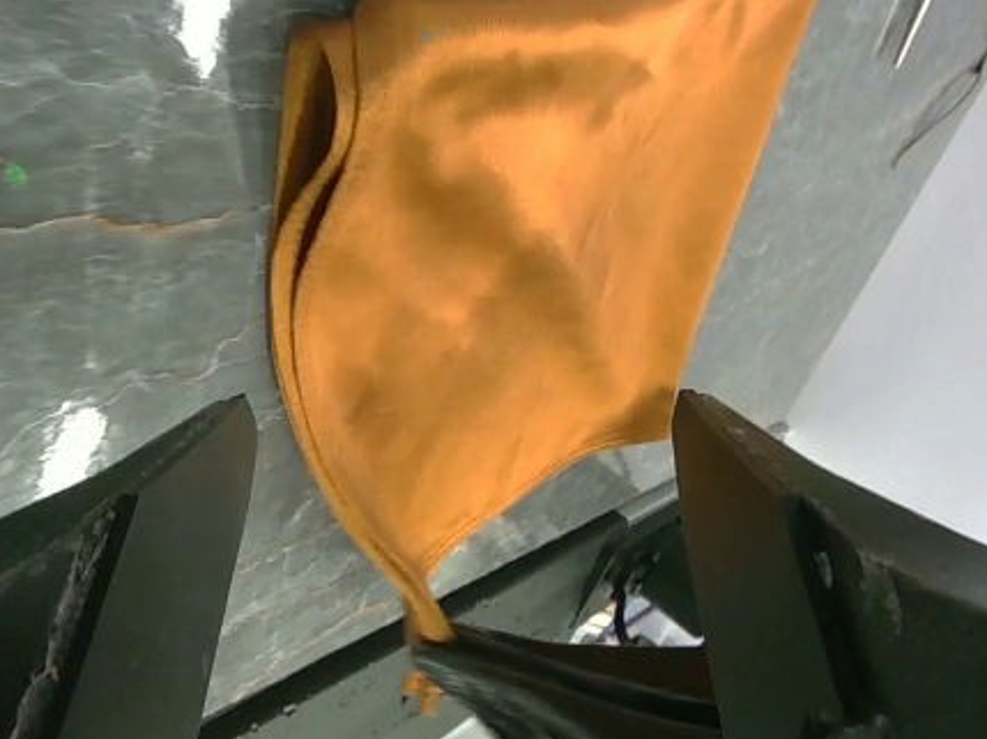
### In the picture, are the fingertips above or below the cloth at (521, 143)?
In the picture, the fingertips are below the cloth at (521, 143).

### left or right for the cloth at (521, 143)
Right, as far as I can tell.

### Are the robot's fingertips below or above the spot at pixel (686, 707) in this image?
In the image, the robot's fingertips are above the spot at pixel (686, 707).

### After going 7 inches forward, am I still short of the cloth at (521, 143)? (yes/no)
No.

